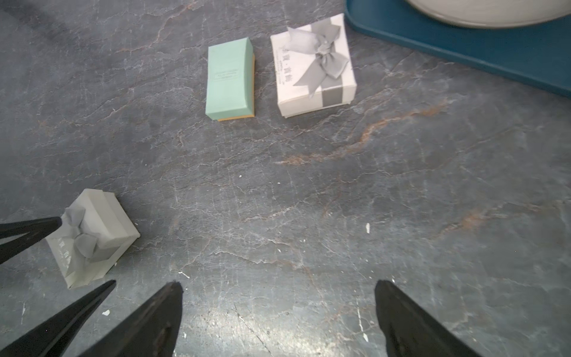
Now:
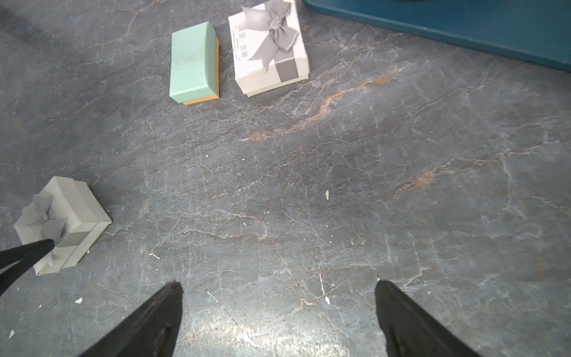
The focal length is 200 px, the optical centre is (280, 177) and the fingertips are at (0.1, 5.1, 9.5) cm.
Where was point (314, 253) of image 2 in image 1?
[353, 288]
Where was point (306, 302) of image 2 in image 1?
[343, 337]
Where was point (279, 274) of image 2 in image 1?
[315, 306]
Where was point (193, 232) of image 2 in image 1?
[225, 254]
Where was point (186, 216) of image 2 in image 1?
[218, 237]
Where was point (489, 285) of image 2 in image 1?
[539, 338]
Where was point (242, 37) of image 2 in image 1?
[286, 59]
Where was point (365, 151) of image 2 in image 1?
[410, 186]
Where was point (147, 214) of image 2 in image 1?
[177, 231]
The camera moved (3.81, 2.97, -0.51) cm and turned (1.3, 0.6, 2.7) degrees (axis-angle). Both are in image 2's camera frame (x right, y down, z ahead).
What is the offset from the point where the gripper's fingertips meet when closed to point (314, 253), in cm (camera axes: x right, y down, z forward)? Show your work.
Match in image 1: (353, 288)
Lens distortion: small
Corrected for the turn = (353, 288) rotated by (-1.3, -0.6, -2.7) degrees = (357, 290)
Disparity in x = 357 - 314 = 43 px
Pixels from centre = 357 - 280 = 77 px
Depth = (focal length * move right - pixels from centre * move ahead) / disparity = (200 * 3.81 - 77 * (-0.51)) / 43 = (762 - (-39.27)) / 43 = 801.27 / 43 = 18.6 cm
Right of the camera: about 3.2 cm
Down from the camera: about 6.6 cm
Offset = (right, down, depth) - fingertips = (3.2, 6.6, 18.6) - (0.1, 5.1, 9.5) = (3.1, 1.5, 9.1) cm
Between the fingers? no
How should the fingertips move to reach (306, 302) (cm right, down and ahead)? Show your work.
Match in image 1: (343, 337)
Lens distortion: small
Corrected for the turn = (343, 337) rotated by (-1.3, -0.6, -2.7) degrees = (350, 341)
Disparity in x = 350 - 306 = 44 px
Pixels from centre = 350 - 280 = 70 px
Depth = (focal length * move right - pixels from centre * move ahead) / disparity = (200 * 3.81 - 70 * (-0.51)) / 44 = (762 - (-35.7)) / 44 = 797.7 / 44 = 18.1 cm
Right of the camera: about 2.4 cm
Down from the camera: about 10.5 cm
Offset = (right, down, depth) - fingertips = (2.4, 10.5, 18.1) - (0.1, 5.1, 9.5) = (2.3, 5.4, 8.6) cm
Between the fingers? no
